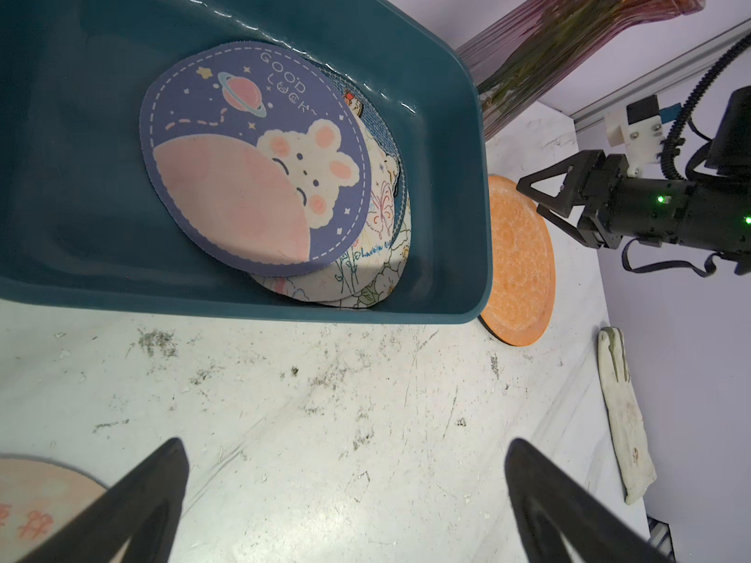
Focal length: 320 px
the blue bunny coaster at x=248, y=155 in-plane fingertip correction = Left by 7.5cm and up by 5.8cm.
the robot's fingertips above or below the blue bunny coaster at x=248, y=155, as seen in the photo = Below.
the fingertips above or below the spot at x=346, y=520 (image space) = Above.
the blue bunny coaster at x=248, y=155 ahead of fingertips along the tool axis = 17.9cm.
